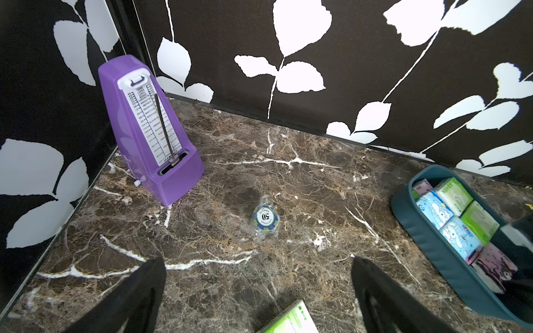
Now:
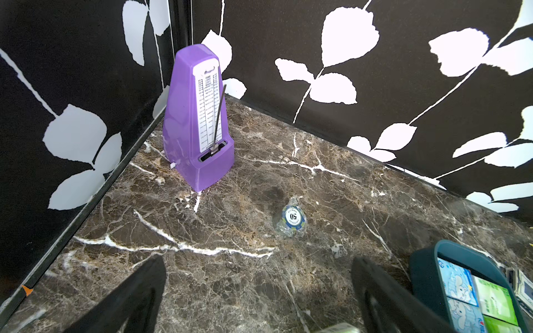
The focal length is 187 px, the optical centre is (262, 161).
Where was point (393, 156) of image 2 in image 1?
[374, 137]
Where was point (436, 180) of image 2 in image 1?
[423, 153]
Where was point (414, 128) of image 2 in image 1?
[389, 105]
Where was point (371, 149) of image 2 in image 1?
[351, 133]
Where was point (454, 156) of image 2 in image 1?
[435, 126]
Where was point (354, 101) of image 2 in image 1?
[322, 86]
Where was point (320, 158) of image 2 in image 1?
[297, 150]
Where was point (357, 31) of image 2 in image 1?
[308, 14]
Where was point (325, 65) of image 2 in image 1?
[284, 54]
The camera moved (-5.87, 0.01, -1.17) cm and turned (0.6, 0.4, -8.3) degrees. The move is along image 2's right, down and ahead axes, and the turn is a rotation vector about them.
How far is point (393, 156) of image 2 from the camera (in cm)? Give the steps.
Match in image 1: (374, 137)
Lens distortion: small
Corrected for the turn = (374, 137) rotated by (-0.6, -0.4, 8.3) degrees = (374, 155)
Disparity in x = 374 - 393 = -19 px
Pixels from centre = 374 - 262 = 112 px
Depth = (focal length × move right - pixels from centre × move ahead) / disparity = (187 × (-5.87) - 112 × (-1.17)) / (-19) = (-1097.69 - (-131.04)) / (-19) = -966.65 / (-19) = 50.9 cm
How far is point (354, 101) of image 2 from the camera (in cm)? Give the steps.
Match in image 1: (322, 86)
Lens distortion: small
Corrected for the turn = (322, 86) rotated by (-0.6, -0.4, 8.3) degrees = (330, 98)
Disparity in x = 330 - 354 = -24 px
Pixels from centre = 330 - 262 = 68 px
Depth = (focal length × move right - pixels from centre × move ahead) / disparity = (187 × (-5.87) - 68 × (-1.17)) / (-24) = (-1097.69 - (-79.56)) / (-24) = -1018.13 / (-24) = 42.4 cm
